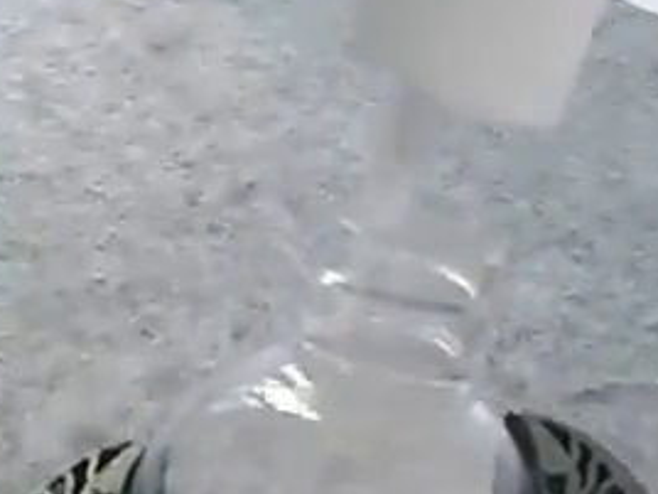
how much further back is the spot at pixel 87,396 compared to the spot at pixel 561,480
16.6 centimetres.
